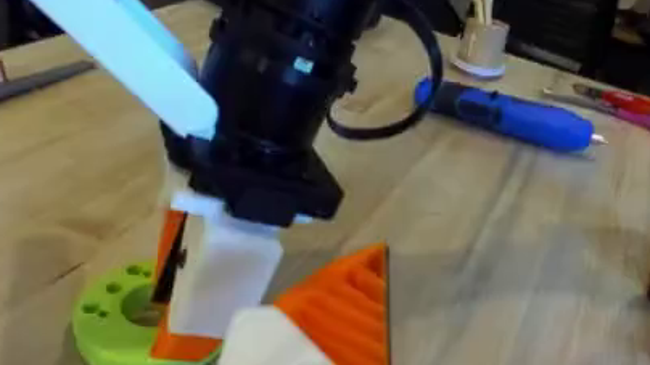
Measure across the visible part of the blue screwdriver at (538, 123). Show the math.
True size ≈ 21.6 cm
Edge pixels: (437, 93), (605, 143)
Size in pixels = √((605 - 437)² + (143 - 93)²) = 175 px
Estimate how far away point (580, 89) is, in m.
0.83
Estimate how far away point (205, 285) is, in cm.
25.6
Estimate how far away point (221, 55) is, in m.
0.23
